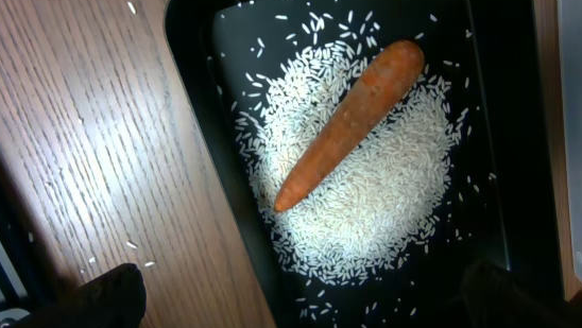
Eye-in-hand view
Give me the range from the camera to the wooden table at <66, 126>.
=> 21.3 cm
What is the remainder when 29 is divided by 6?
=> The remainder when 29 is divided by 6 is 5.
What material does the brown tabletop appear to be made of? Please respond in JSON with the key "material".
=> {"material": "wood"}
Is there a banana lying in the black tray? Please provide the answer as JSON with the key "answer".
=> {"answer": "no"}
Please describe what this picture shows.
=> The picture shows an orange carrot resting on a pile of white rice grains in a black tray, which is placed on a wood-grained surface.
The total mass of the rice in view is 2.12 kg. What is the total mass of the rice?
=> The total mass of the rice is 2.12 kg.
